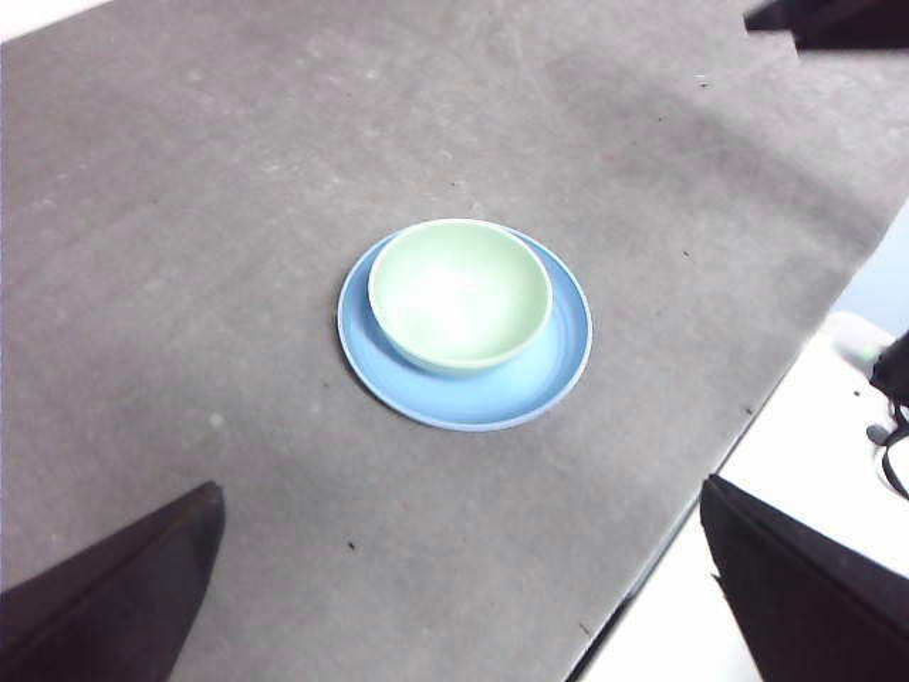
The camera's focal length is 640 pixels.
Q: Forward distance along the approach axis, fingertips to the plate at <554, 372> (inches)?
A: around 14.0 inches
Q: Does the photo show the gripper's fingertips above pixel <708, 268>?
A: no
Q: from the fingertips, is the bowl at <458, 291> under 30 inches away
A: yes
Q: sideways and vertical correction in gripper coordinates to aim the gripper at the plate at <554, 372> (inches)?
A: 2.7 inches right and 5.0 inches down
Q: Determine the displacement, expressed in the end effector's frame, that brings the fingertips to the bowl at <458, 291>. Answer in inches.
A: 0.3 inches left, 3.1 inches down and 16.2 inches forward
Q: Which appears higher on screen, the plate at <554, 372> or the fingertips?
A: the plate at <554, 372>
